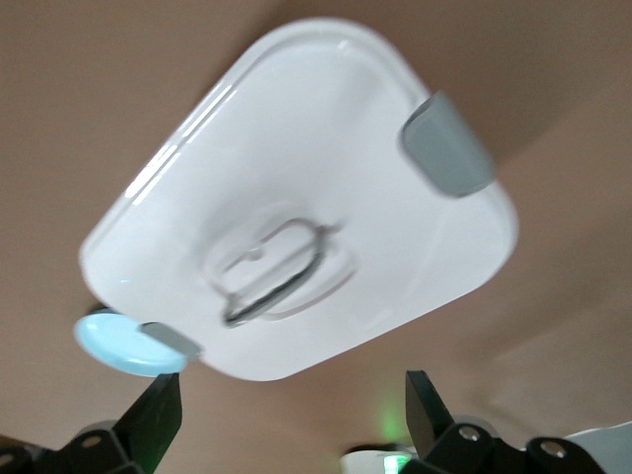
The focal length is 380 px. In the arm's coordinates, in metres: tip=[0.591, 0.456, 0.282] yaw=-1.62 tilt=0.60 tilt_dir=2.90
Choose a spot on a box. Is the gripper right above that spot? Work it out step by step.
Box: at (295, 188)
Spot straight below the gripper: (323, 207)
Gap right in the picture: about -0.019 m
Gap up in the picture: about 0.014 m
Picture right, in the arm's axes = (cos(yaw), sin(yaw)) = (cos(-1.62), sin(-1.62)) = (-0.049, -0.999)
Picture up, in the arm's axes = (-sin(yaw), cos(yaw)) = (0.999, -0.049)
Move = gap right * picture right + gap up * picture up = -0.019 * (-0.049, -0.999) + 0.014 * (0.999, -0.049) = (0.015, 0.018) m
New position = tip + move = (0.591, 0.456) + (0.015, 0.018) = (0.606, 0.474) m
Distance to move = sqrt(0.015^2 + 0.018^2) = 0.023 m
Lined up (within 0.02 m)? 0.023 >= 0.02, so no
